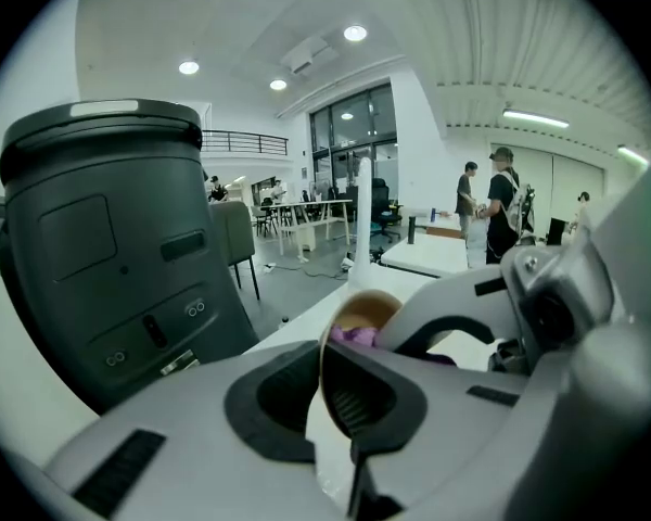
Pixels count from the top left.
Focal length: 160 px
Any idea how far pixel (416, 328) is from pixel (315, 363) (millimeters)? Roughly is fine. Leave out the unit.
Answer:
65
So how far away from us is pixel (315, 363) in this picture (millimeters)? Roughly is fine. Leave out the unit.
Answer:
95
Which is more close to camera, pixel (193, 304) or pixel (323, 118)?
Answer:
pixel (193, 304)
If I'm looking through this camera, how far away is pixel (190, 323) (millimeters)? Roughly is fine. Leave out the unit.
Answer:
314
